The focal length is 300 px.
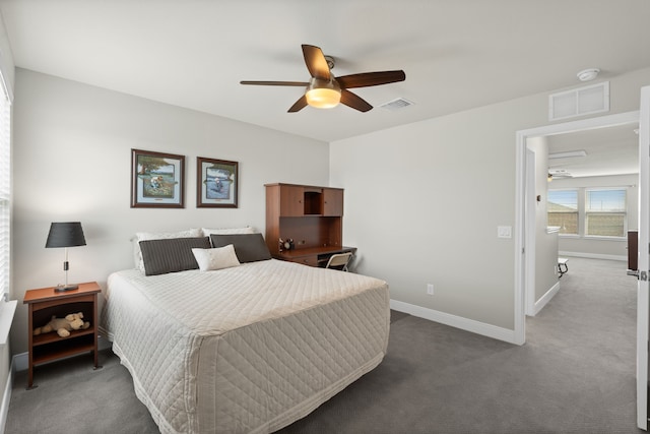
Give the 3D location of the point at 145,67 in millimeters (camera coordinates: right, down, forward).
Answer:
(-1503, -1252, 2549)

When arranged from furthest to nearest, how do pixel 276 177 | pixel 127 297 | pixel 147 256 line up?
1. pixel 276 177
2. pixel 147 256
3. pixel 127 297

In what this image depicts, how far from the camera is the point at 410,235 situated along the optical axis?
13.6 ft

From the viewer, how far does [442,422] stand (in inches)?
78.2

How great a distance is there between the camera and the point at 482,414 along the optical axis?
207 cm

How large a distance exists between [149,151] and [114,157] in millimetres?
328

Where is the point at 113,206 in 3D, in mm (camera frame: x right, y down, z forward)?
(-2127, -102, 3053)

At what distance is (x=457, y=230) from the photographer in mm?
3672

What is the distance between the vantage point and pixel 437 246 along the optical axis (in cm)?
387

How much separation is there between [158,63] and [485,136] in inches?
131

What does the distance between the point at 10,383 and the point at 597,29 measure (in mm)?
4826

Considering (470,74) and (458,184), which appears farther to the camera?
(458,184)

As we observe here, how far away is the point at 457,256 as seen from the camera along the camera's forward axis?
3674 millimetres

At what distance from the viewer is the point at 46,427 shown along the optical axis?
1.91 meters

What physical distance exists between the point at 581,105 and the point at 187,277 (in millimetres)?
3924

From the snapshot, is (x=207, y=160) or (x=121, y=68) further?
(x=207, y=160)

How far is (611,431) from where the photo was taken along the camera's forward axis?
1.91m

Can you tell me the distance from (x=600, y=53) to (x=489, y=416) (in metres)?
2.71

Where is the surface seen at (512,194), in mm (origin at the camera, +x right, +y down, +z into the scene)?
(1991, -237, 3229)

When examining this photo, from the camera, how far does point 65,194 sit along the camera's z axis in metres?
2.79

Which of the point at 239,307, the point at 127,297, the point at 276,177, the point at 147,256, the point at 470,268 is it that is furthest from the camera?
the point at 276,177

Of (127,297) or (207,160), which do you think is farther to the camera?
(207,160)

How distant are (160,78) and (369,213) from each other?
313cm
